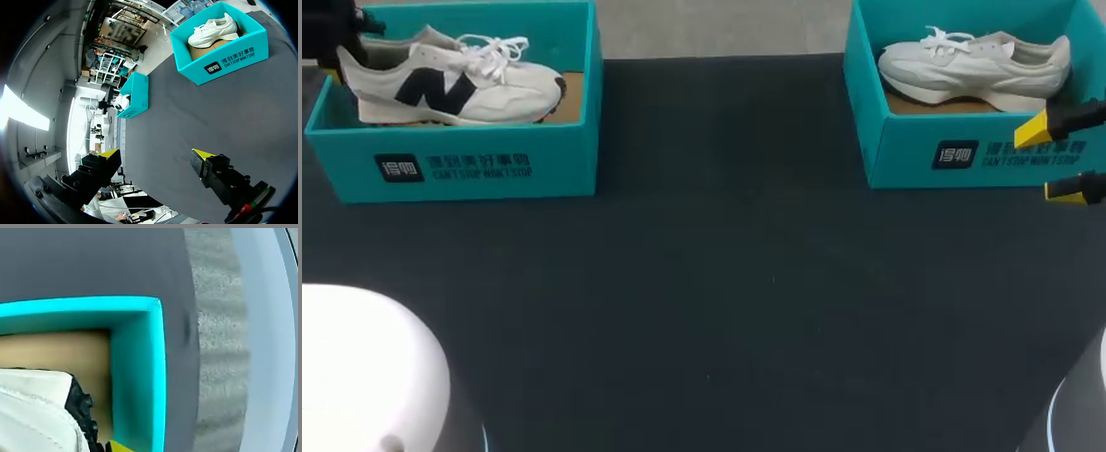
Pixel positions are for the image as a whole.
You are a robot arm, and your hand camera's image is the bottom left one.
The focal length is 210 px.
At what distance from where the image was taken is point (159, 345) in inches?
5.00

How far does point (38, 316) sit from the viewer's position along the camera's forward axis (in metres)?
0.115

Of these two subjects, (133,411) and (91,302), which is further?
(133,411)

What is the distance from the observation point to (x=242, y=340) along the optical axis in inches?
13.60

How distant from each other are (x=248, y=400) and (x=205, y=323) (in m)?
0.174

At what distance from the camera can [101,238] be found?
0.257 m

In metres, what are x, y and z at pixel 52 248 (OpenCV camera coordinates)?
(-0.117, -0.126, 0.233)

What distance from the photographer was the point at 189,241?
0.311 metres

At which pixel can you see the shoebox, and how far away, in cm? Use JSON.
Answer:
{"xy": [138, 369], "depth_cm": 15.3}

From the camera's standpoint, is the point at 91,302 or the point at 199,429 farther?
the point at 199,429

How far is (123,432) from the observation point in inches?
7.70

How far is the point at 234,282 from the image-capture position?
34.6 centimetres

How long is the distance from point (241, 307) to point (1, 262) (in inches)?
15.19

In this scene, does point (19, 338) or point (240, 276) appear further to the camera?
point (240, 276)

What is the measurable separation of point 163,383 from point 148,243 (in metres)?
0.226

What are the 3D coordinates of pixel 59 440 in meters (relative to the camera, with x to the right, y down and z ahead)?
(-0.033, 0.039, 0.067)

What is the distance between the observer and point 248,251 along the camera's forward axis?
1.224 ft

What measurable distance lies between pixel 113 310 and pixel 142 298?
19mm
